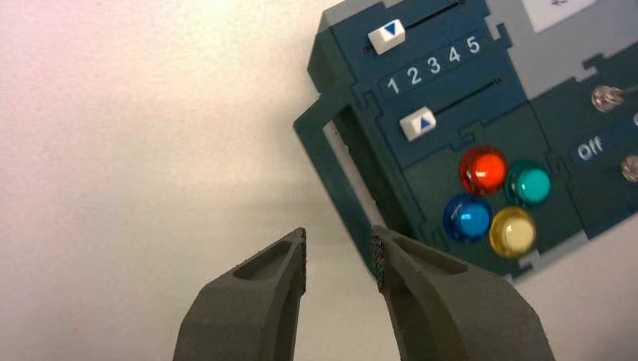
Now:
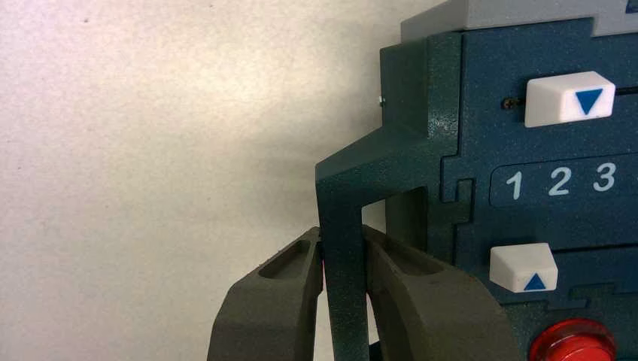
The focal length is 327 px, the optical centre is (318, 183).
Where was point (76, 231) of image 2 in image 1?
[82, 155]
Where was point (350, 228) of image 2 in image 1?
moved
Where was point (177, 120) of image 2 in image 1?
[164, 63]
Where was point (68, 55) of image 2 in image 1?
[92, 24]
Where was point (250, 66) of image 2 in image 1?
[213, 25]
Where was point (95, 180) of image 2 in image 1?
[101, 111]
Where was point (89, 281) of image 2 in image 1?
[87, 201]
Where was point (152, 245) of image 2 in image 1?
[142, 162]
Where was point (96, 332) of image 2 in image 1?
[88, 253]
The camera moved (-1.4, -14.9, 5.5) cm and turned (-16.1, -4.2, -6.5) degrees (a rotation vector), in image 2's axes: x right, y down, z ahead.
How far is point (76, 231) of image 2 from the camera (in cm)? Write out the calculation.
Match in image 1: (82, 155)
Lens distortion: small
Corrected for the turn = (82, 155) rotated by (16.1, 4.2, 6.5) degrees = (110, 35)
Shift in y = 35 − 231 = -196 px
Pixels from centre = 35 − 183 = -148 px
Depth = (focal length × move down − pixels from centre × move ahead) ÷ shift = (327 × (-14.9) − (-148) × 5.5) ÷ (-196) = (-4872.3 − (-814)) ÷ (-196) = -4058.3 ÷ (-196) = 20.7 cm
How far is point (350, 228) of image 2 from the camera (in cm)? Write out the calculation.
Match in image 1: it moved, so can't triangulate
Depth by eye ≈ 11.5 cm
